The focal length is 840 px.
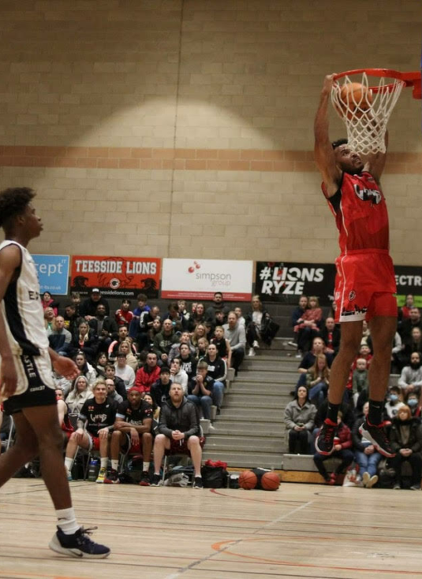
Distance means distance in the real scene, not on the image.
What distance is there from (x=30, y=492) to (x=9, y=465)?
5.95 m

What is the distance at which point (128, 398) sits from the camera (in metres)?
13.7

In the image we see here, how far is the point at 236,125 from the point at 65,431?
9.76m

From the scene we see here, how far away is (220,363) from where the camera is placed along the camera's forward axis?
16328mm

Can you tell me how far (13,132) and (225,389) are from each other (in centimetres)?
912

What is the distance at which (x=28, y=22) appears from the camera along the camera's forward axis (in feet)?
70.8

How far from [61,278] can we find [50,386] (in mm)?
16192

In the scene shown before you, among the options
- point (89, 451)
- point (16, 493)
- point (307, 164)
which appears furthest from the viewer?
point (307, 164)

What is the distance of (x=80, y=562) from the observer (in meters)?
4.81

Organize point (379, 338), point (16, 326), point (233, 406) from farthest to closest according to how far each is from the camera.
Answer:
point (233, 406) > point (379, 338) > point (16, 326)

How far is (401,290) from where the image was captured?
19516 millimetres

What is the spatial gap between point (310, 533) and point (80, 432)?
22.9 ft

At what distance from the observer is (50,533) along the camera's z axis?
636 centimetres

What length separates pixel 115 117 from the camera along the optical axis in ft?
69.0

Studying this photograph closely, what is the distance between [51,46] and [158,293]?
698 centimetres

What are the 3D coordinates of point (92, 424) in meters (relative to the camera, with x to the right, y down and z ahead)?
(-1.93, 2.22, 13.74)

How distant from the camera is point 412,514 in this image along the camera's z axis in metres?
9.43

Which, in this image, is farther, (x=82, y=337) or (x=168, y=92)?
(x=168, y=92)

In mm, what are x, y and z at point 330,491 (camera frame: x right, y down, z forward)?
(1802, 3036, 12641)

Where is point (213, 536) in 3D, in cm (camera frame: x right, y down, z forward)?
(2, 191, 647)

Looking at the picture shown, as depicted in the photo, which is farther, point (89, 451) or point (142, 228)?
point (142, 228)

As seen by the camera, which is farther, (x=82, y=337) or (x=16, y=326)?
(x=82, y=337)

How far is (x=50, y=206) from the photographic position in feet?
69.2
